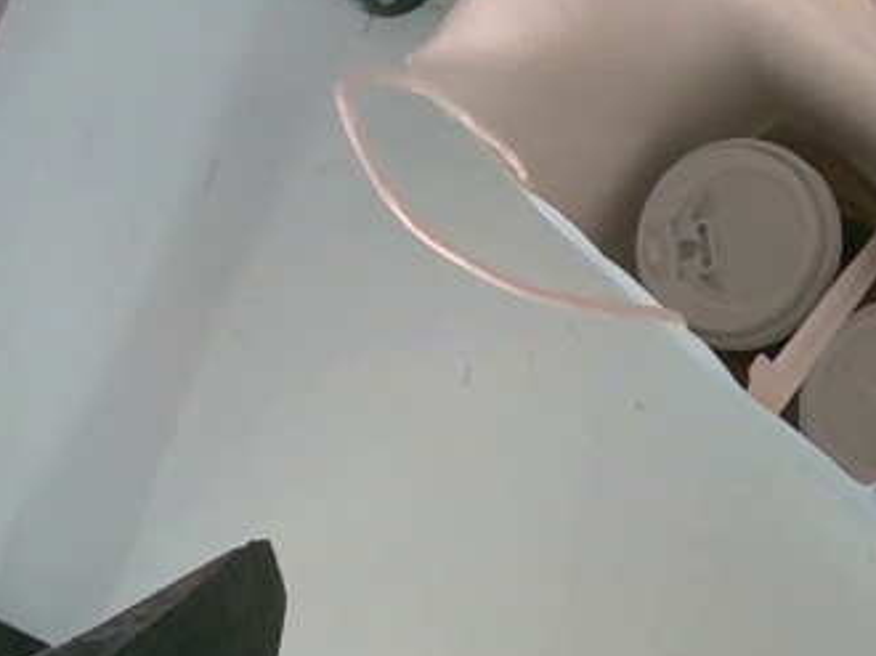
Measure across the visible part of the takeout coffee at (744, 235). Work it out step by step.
Actual size ~ 8.2 cm
Opposite edges: (679, 310), (806, 164)
Apparent size = sqrt((806 - 679)**2 + (310 - 164)**2) = 194 px
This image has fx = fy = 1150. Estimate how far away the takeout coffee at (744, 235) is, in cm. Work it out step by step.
Depth = focal length * actual size / apparent size = 1150 * 8.2 / 194 = 48.6 cm
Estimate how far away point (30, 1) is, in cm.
83.3
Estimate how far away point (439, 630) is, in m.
0.63
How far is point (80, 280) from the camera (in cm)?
76.2
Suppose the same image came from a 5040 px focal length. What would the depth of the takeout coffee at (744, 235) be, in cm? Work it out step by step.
Depth = focal length * actual size / apparent size = 5040 * 8.2 / 194 = 213.0 cm
